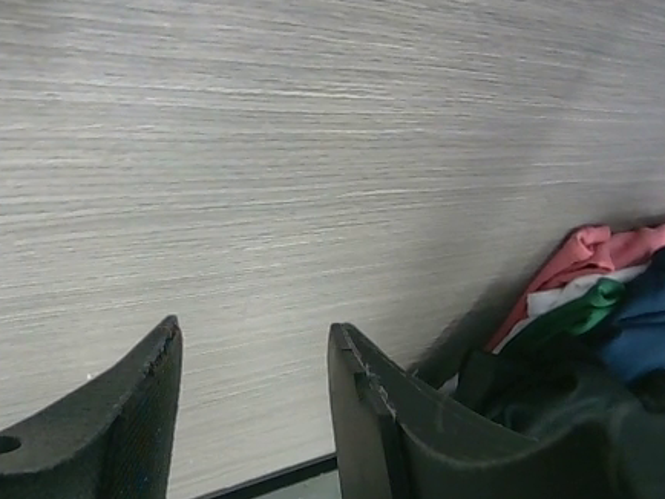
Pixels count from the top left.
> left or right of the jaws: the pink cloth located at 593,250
Right
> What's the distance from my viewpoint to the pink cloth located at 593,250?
~45.0 cm
